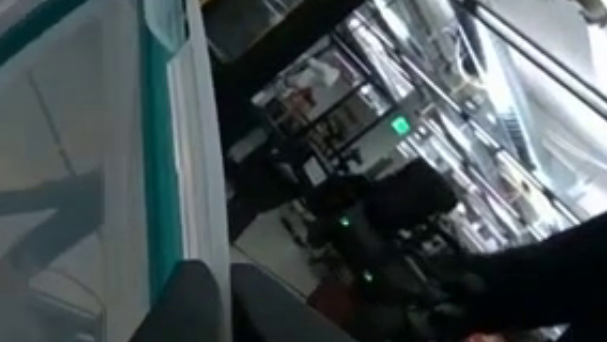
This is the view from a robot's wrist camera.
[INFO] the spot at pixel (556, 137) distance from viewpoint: 5.37m.
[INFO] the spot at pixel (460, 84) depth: 5.36m.
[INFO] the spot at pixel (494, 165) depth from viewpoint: 5.38m.
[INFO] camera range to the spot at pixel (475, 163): 5.38m.
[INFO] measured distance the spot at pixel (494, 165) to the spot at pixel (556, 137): 0.46m.
